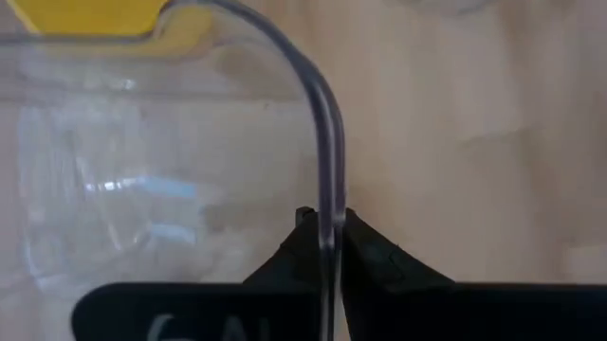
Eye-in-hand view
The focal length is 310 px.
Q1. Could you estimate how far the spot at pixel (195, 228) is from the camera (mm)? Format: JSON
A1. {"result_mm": 217}

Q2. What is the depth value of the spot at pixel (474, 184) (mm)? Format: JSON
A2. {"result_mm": 208}

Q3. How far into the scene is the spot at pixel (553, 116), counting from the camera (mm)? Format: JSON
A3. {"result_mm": 204}

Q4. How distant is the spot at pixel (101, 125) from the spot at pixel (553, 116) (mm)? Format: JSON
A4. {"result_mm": 319}

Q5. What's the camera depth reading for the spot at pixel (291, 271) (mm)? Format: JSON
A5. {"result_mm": 63}

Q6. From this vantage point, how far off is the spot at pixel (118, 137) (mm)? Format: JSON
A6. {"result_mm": 224}

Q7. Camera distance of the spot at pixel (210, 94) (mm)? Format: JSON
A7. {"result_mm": 215}

